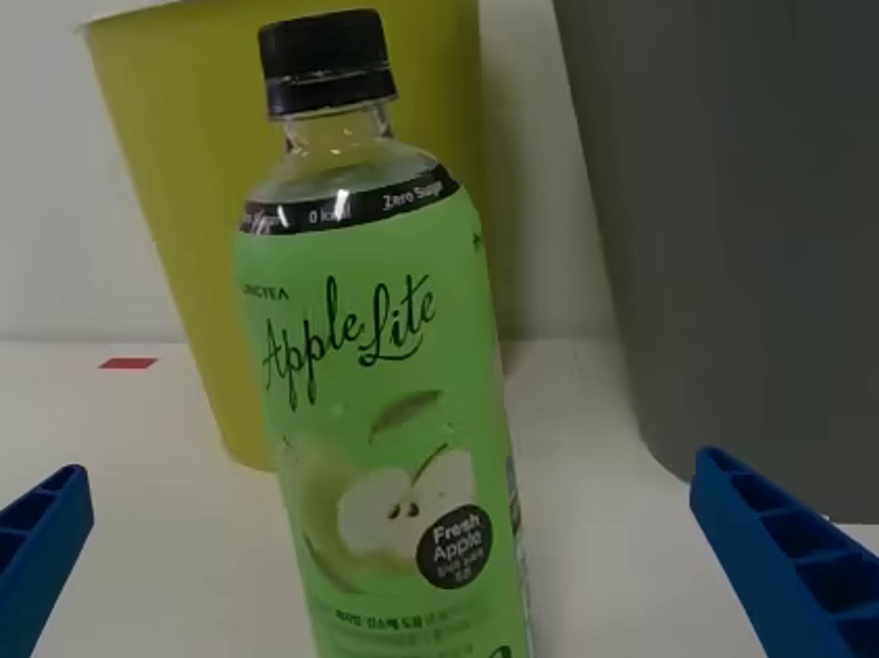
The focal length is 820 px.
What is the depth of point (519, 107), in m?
0.48
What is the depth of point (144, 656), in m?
0.29
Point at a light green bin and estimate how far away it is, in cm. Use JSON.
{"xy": [180, 180], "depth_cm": 35.7}
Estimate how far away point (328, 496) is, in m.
0.19
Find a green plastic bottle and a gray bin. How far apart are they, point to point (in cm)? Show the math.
Green plastic bottle: at (392, 448), depth ≈ 18.6 cm
Gray bin: at (752, 200), depth ≈ 27.4 cm
Gap across the image ≈ 13.6 cm
Depth gap = 27.4 - 18.6 = 8.8 cm
Distance = sqrt(gap across the image^2 + depth gap^2) = sqrt(13.6^2 + 8.8^2) = 16.2 cm
